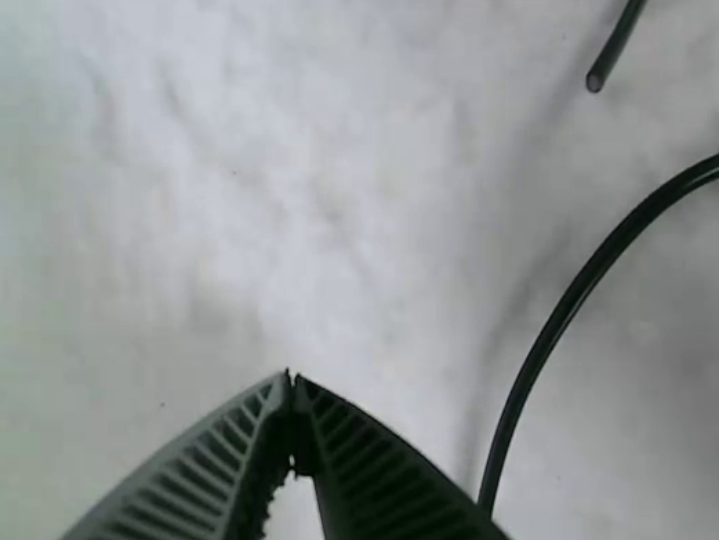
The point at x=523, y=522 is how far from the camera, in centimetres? The point at x=523, y=522 sits about 14.9cm away.
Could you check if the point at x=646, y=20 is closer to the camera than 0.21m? yes
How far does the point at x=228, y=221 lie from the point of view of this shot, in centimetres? It's roughly 16.2cm from the lens.
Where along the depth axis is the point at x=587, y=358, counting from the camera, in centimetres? Around 14.8cm.
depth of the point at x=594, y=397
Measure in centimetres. The point at x=594, y=397 sits about 14.7cm away.
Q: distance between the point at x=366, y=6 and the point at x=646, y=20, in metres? roughly 0.065m
